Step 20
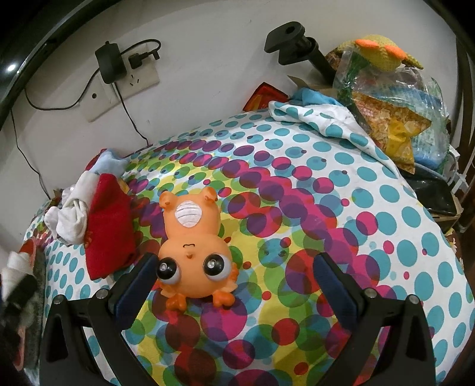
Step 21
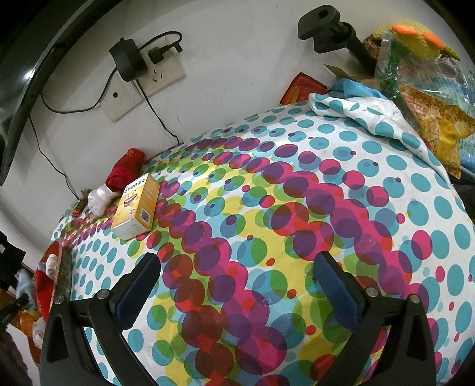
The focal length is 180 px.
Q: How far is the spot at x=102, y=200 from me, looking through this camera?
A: 28.8 centimetres
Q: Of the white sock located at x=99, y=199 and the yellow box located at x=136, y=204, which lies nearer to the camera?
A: The yellow box
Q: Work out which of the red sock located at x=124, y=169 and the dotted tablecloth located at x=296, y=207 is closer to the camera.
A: The dotted tablecloth
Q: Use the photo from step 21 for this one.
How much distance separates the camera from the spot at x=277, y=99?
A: 27.3 centimetres
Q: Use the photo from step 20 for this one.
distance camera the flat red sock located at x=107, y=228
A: 14.6 centimetres
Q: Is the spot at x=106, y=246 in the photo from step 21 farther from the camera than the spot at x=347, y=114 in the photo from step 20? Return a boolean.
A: True
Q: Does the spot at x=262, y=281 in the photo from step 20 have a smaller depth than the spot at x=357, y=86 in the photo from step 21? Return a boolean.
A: True
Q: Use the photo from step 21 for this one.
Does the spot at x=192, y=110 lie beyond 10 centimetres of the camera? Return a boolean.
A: True
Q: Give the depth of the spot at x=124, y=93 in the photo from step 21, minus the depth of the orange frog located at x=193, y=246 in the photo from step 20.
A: 12.6 centimetres
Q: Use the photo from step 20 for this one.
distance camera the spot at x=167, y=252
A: 11.2 centimetres
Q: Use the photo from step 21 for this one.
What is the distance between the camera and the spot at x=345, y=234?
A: 11.5 centimetres
